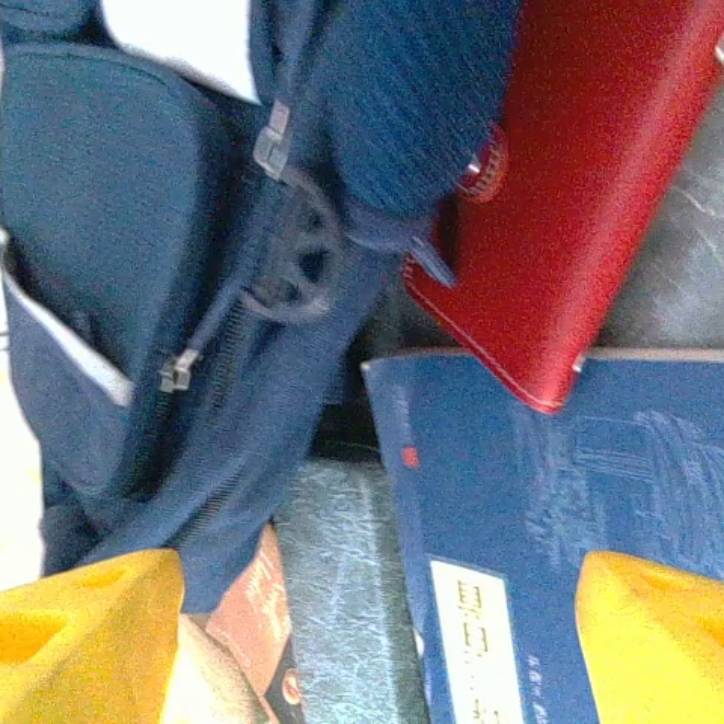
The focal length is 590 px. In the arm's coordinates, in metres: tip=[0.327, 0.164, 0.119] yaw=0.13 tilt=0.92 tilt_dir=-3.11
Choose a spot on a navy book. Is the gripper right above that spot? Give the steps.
Navy book: at (616, 468)
Spot straight below the gripper: (664, 424)
Gap right in the picture ≈ -0.010 m
Gap up in the picture ≈ -0.017 m
Picture right, in the arm's axes = (cos(yaw), sin(yaw)) = (cos(0.13), sin(0.13)) = (0.992, 0.130)
Picture up, in the arm's axes = (-sin(yaw), cos(yaw)) = (-0.130, 0.992)
Move = gap right × picture right + gap up × picture up = -0.010 × (0.992, 0.130) + (-0.017) × (-0.130, 0.992) = (-0.008, -0.018) m
Goal = tip + move = (0.327, 0.164) + (-0.008, -0.018) = (0.319, 0.146) m
Length of the move = √((-0.008)² + (-0.018)²) = 0.01970 m
Lined up (within 0.02 m)? 0.01970 < 0.02, so yes
